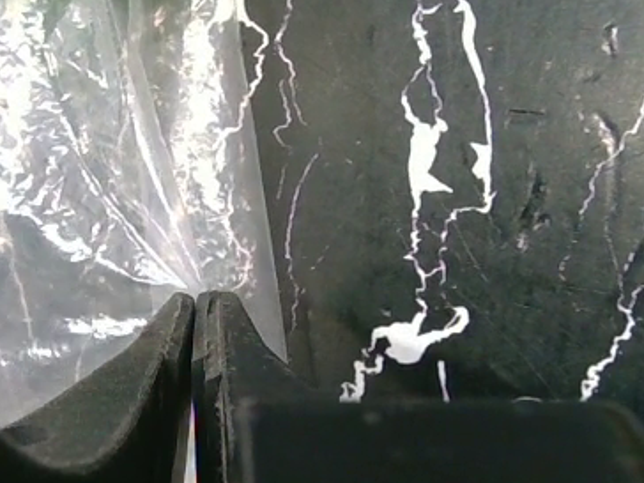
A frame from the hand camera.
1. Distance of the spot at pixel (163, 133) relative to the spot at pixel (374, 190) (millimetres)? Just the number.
67
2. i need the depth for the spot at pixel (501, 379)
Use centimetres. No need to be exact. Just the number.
14
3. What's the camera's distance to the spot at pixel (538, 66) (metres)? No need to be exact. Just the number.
0.14
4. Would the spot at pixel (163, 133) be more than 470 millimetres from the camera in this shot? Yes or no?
no
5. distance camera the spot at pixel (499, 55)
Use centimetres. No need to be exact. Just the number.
14
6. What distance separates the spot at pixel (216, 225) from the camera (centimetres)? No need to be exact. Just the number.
18
